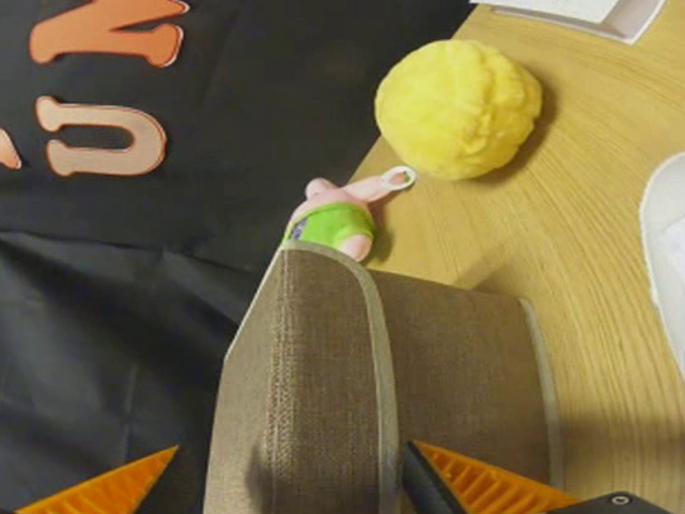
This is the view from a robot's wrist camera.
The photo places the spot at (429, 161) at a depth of 32.8cm.
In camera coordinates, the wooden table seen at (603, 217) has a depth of 22.4cm.
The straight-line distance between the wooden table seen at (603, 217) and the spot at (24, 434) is 107.4cm.
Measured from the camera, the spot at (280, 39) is 63.1cm away.
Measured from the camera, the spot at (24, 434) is 64.2cm away.
